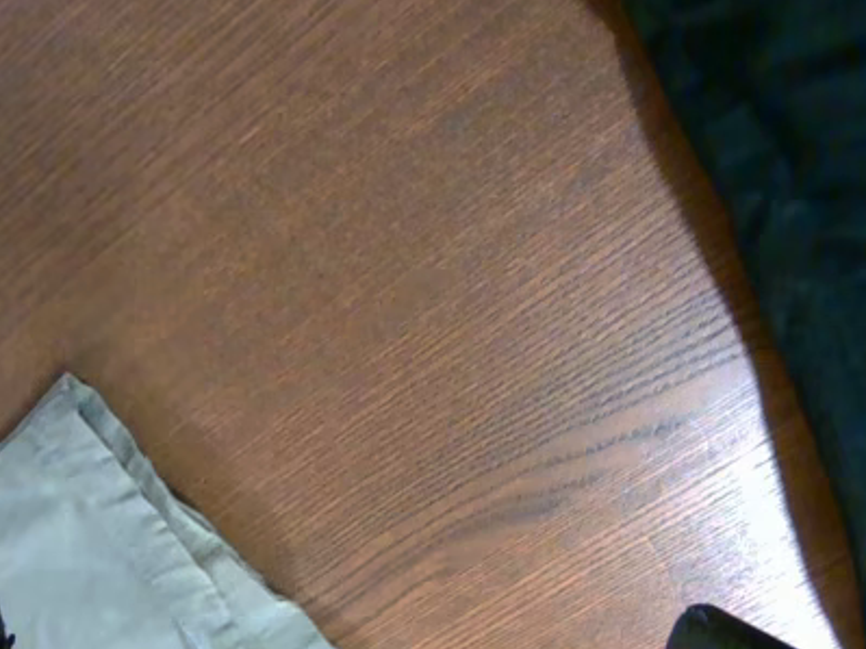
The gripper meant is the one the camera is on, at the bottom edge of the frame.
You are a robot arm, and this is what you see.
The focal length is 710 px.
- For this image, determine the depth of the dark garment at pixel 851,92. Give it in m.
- 0.201 m
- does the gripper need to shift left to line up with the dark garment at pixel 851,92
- No
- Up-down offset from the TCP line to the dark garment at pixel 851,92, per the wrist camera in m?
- 0.063 m up
